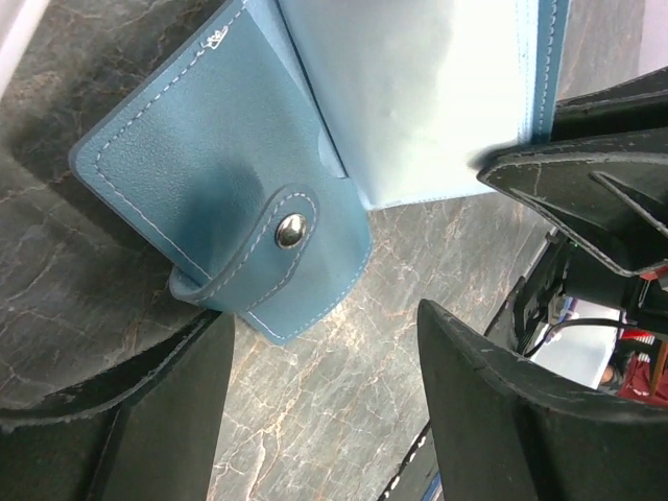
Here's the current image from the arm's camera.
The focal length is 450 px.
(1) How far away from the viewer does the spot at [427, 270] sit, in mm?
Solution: Roughly 259 millimeters from the viewpoint.
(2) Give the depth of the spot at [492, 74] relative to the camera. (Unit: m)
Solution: It's 0.129 meters away.
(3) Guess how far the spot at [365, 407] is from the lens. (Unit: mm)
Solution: It's 244 millimeters away.
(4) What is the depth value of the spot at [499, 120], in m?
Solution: About 0.142 meters.
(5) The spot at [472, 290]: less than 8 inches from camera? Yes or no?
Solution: No.
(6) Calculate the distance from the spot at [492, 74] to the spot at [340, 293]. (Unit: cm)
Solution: 8.9 centimeters
